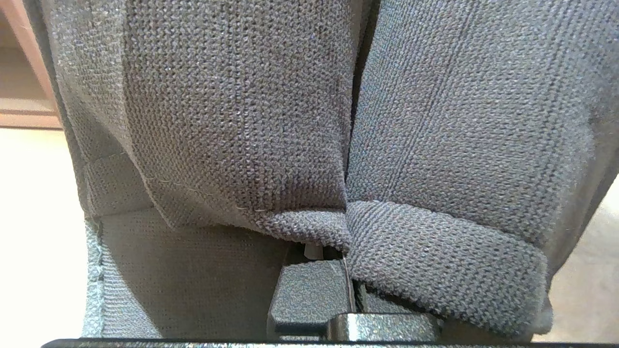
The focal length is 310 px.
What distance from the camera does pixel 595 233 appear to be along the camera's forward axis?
1011 mm

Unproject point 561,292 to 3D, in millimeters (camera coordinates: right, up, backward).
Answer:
(691, -322, -846)

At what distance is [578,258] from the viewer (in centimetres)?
93.2

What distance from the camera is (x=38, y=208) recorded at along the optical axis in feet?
2.851

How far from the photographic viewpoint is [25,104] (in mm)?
1081

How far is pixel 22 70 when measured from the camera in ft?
3.975

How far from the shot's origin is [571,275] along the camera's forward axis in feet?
2.915

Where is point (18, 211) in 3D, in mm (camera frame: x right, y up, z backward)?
(-810, -100, -855)

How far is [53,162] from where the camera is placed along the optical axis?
99.7 centimetres

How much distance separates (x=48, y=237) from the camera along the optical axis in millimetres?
808

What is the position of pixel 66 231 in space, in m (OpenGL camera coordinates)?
(-0.652, -0.151, -0.826)

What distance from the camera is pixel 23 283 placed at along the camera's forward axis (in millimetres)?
716
